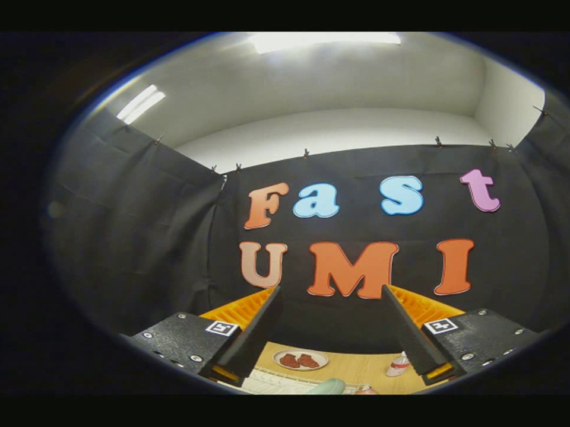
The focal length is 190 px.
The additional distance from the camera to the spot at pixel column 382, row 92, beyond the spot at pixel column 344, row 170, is 39.0 centimeters.
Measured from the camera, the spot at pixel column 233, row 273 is 97.0 centimeters away.
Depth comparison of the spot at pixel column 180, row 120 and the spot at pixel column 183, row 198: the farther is the spot at pixel column 180, row 120.
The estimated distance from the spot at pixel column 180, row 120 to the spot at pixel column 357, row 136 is 190.9 centimeters.
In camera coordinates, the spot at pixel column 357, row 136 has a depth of 127.5 centimeters.
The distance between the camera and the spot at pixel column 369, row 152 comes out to 85.0 centimeters.
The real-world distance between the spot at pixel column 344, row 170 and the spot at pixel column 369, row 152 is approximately 17.2 centimeters.
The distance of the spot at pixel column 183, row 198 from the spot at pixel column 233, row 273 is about 56.0 centimeters.
